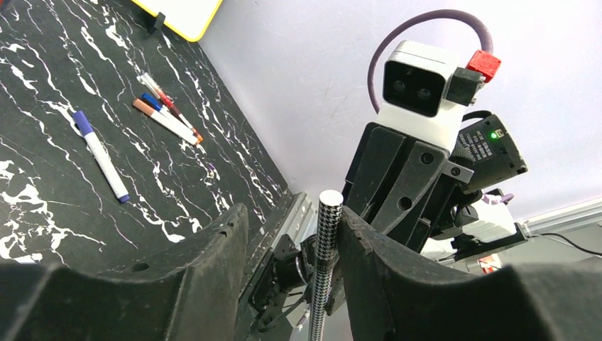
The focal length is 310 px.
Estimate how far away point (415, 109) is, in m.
0.222
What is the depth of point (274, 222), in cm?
66.1
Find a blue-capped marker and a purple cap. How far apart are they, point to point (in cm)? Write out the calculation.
Blue-capped marker: pixel (101, 156), depth ≈ 37.2 cm
Purple cap: pixel (80, 118), depth ≈ 36.9 cm
Gap in the image plane ≈ 5.2 cm
Depth gap = 37.2 - 36.9 = 0.3 cm
Straight-line distance = √(gap in the image plane² + depth gap²) = √(5.2² + 0.3²) = 5.2 cm
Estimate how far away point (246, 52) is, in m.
0.718
